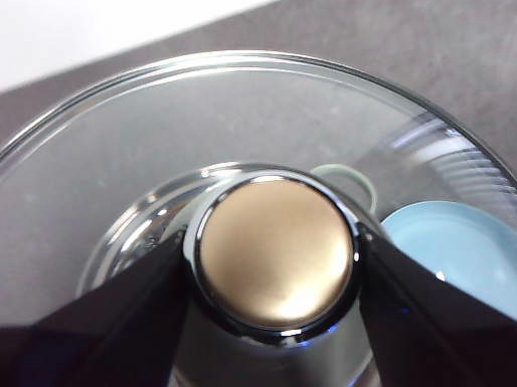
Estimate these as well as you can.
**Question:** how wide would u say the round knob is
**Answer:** 0.035 m.

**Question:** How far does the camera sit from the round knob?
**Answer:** 0.105 m.

